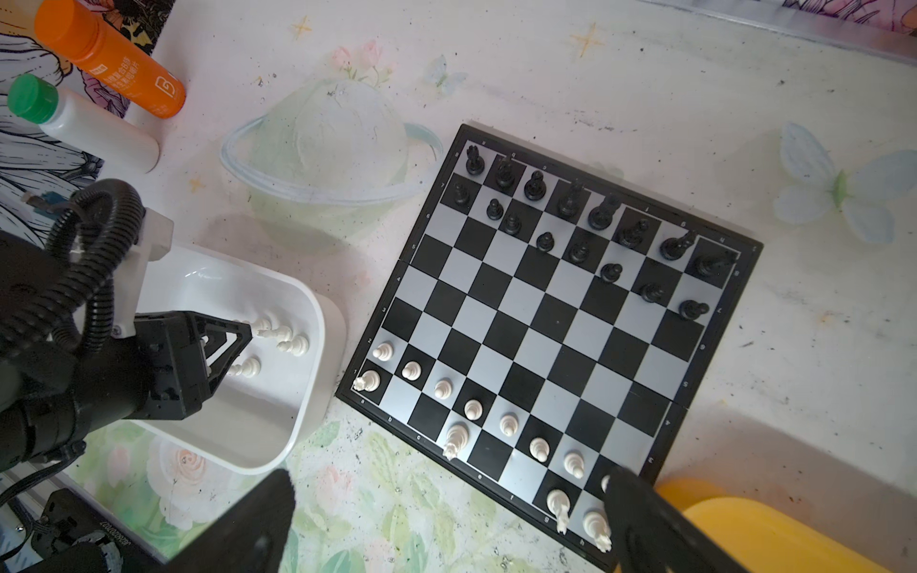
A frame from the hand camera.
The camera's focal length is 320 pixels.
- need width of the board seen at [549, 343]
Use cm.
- ~28.0 cm
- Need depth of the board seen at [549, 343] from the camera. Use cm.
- ~28.8 cm
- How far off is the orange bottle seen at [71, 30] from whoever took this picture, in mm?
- ~309 mm
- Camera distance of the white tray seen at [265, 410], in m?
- ~0.347 m
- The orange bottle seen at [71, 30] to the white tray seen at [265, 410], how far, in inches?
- ~15.4 in
